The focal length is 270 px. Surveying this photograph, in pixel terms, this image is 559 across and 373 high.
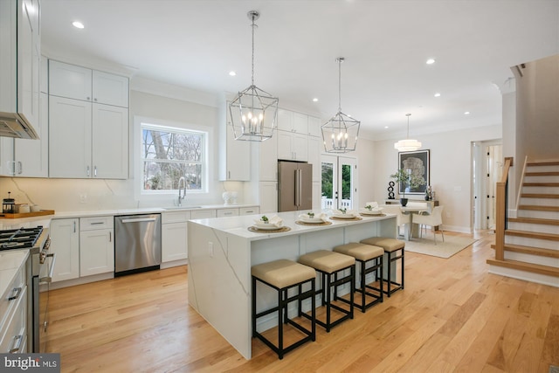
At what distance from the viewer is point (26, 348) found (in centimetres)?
152

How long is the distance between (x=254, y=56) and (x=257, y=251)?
2559 mm

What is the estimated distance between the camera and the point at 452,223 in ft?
23.5

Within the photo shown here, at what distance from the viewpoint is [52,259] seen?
199 centimetres

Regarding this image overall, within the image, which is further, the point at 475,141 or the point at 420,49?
the point at 475,141

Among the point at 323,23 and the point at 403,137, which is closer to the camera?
the point at 323,23

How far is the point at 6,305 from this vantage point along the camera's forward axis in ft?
3.59

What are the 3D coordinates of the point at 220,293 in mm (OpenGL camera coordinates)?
(-511, -923, -2301)

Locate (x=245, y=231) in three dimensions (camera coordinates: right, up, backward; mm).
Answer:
(-274, -370, -2162)

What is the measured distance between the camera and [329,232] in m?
2.95

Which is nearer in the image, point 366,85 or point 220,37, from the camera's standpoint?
point 220,37

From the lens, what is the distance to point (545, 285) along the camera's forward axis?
3441 mm

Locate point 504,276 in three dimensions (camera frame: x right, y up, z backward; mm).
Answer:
(3168, -1267, -3740)

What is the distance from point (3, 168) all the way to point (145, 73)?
2136 mm

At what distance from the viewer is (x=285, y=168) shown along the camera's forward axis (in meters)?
5.33

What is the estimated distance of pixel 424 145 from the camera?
7750 millimetres

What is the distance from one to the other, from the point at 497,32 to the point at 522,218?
2.90 metres

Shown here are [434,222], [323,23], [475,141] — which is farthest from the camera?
[475,141]

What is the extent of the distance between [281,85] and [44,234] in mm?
3702

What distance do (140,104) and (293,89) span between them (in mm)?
2555

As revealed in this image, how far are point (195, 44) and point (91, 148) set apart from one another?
203 centimetres

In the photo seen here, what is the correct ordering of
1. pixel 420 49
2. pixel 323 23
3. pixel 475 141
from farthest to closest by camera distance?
pixel 475 141 → pixel 420 49 → pixel 323 23

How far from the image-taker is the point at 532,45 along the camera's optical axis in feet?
10.6
